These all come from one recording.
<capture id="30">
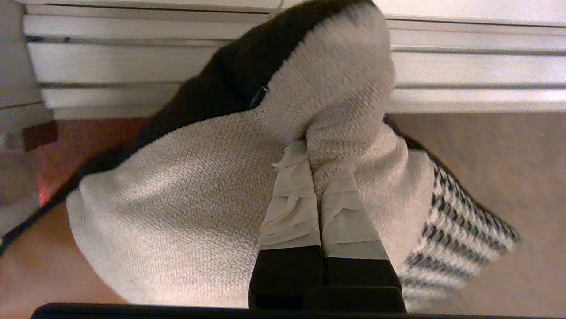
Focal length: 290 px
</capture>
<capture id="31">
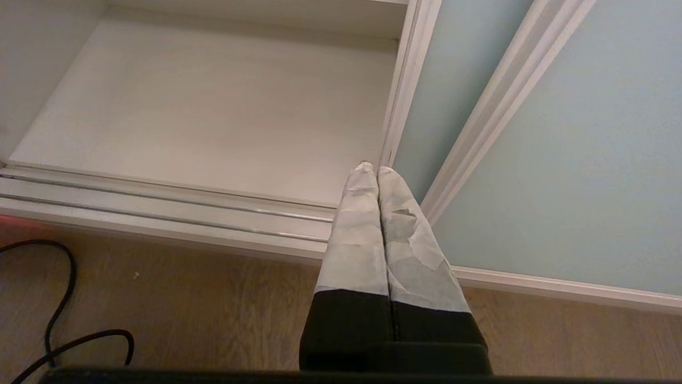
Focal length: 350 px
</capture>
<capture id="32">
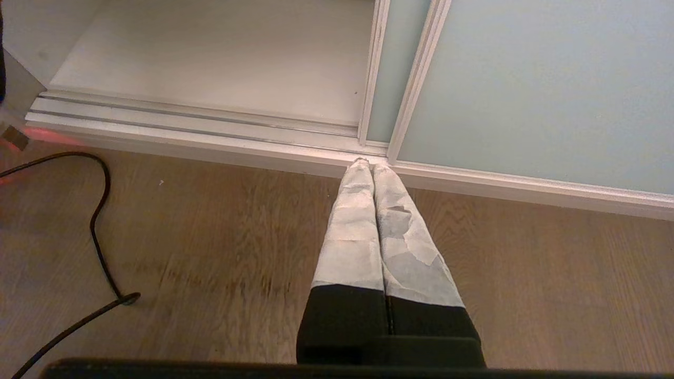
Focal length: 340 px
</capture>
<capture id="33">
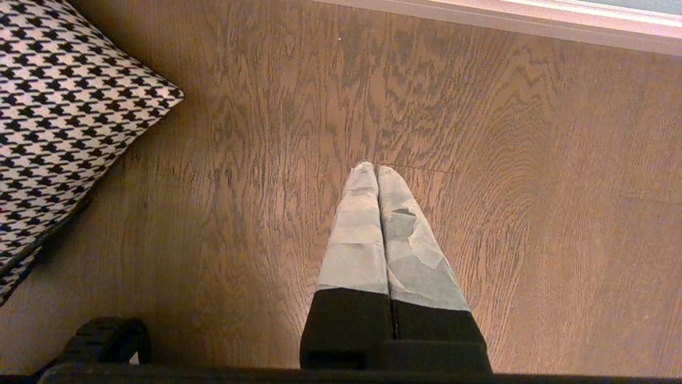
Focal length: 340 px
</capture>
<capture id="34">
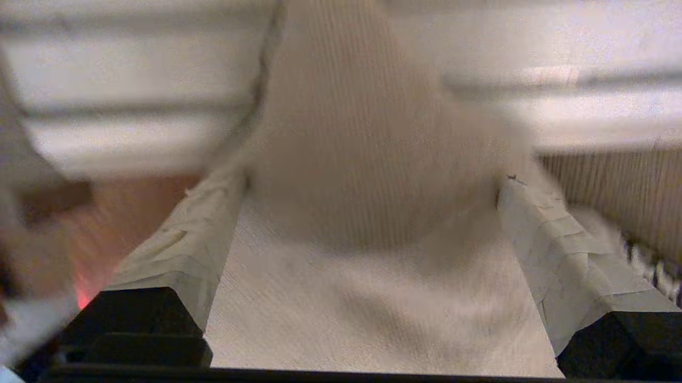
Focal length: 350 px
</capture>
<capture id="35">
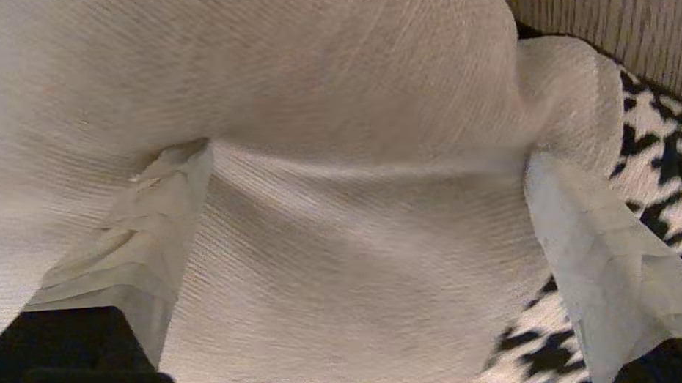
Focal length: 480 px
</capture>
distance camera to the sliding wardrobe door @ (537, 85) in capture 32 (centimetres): 51.7
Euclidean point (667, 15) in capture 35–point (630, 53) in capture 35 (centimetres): 2.5
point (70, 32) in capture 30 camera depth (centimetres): 31.2
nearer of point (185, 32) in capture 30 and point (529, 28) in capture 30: point (185, 32) in capture 30
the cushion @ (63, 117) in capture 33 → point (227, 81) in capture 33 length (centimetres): 22.6
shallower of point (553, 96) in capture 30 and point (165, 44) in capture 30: point (165, 44) in capture 30
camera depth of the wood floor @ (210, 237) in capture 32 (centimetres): 75.9
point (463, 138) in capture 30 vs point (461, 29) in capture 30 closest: point (461, 29) in capture 30
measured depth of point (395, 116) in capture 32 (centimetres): 67.1
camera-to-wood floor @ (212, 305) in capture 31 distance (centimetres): 69.8
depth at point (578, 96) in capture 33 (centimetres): 56.1
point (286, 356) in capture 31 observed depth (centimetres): 66.6
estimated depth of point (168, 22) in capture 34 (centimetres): 21.8
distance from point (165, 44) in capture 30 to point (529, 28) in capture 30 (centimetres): 50.6
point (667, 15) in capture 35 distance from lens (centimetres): 26.0
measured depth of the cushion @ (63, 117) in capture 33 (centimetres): 45.5
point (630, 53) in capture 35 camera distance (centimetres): 26.8
